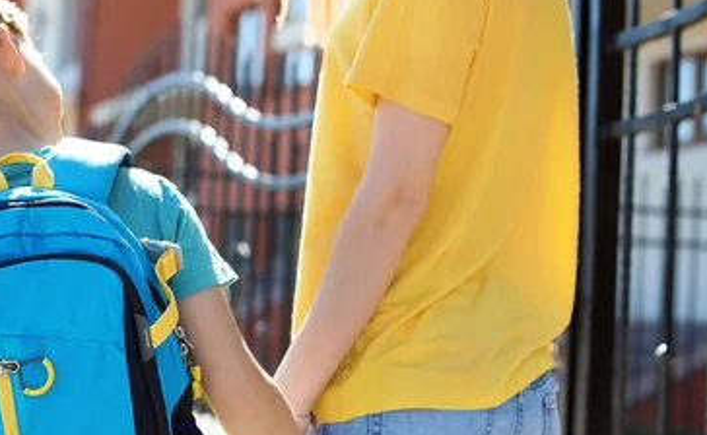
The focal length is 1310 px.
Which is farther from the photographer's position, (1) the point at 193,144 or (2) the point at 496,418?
(1) the point at 193,144

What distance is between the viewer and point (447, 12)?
172 centimetres

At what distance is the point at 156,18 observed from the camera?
20.0 metres

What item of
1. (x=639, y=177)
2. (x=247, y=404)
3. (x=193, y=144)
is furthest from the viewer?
(x=639, y=177)

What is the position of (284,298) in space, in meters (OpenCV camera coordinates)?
(-0.24, 0.28, 4.56)

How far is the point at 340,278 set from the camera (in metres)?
1.69

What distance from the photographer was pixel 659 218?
40.3 feet

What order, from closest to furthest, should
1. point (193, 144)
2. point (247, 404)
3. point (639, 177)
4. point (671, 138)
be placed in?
point (247, 404)
point (671, 138)
point (193, 144)
point (639, 177)

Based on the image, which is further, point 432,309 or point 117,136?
point 117,136

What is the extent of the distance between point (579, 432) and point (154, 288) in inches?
59.0

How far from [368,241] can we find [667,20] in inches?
54.8

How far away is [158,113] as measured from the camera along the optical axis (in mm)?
5880

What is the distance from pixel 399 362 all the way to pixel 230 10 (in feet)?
48.1

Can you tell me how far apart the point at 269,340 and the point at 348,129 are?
8.83 ft

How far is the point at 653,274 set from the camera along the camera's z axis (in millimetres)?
12622

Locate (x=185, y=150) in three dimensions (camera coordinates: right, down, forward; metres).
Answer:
(-0.69, -0.27, 5.31)

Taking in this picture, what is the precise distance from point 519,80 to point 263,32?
10554 millimetres

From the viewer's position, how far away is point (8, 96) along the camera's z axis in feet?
5.66

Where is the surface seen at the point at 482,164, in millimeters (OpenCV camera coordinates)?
(174, -72, 1782)

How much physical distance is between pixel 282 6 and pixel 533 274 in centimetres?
64

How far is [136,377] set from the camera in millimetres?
1529

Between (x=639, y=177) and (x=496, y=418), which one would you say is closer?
(x=496, y=418)

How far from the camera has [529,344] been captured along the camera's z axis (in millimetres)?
1745
